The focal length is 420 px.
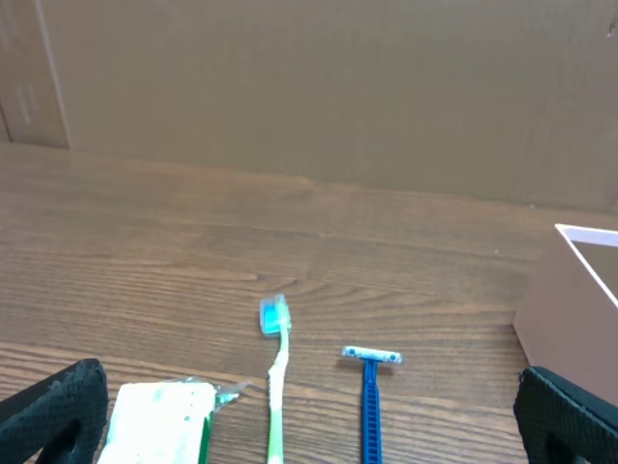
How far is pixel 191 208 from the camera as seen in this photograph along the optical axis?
0.51m

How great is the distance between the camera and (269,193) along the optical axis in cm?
56.4

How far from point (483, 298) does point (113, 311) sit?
335mm

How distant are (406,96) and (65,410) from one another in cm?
53.8

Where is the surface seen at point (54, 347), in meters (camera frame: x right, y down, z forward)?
(-0.189, 0.086, 0.310)

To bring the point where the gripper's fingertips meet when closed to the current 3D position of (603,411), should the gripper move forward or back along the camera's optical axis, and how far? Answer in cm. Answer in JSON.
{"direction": "back", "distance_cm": 2.5}

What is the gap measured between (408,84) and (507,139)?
15.6cm

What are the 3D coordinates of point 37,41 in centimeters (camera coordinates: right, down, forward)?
(-36.6, -25.6, 56.5)

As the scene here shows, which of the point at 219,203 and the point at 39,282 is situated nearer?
the point at 39,282

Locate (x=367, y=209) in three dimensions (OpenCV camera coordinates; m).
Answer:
(0.077, -0.029, 0.547)

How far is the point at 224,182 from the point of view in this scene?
0.59 meters

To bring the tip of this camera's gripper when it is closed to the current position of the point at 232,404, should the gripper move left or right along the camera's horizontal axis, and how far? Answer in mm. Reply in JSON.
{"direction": "left", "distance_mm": 52}

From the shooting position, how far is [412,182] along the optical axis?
1.985 ft

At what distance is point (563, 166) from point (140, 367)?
0.57m

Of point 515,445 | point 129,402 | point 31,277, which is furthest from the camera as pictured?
point 31,277

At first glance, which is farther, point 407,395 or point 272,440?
point 407,395

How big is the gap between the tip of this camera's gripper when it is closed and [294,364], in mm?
228

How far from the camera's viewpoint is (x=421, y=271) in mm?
435

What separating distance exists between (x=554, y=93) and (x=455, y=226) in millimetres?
210

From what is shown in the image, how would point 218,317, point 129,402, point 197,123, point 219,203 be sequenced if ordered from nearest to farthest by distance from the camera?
point 129,402, point 218,317, point 219,203, point 197,123

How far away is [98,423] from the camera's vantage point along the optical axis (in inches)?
3.64

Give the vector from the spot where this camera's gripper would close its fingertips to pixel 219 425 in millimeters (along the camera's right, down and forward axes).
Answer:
(-57, 89, 170)

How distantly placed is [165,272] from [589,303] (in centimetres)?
34.5

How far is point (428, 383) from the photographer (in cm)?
30.7

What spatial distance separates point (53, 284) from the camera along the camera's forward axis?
14.67 inches

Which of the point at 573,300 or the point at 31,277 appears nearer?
the point at 573,300

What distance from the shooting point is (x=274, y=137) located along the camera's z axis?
1.951 feet
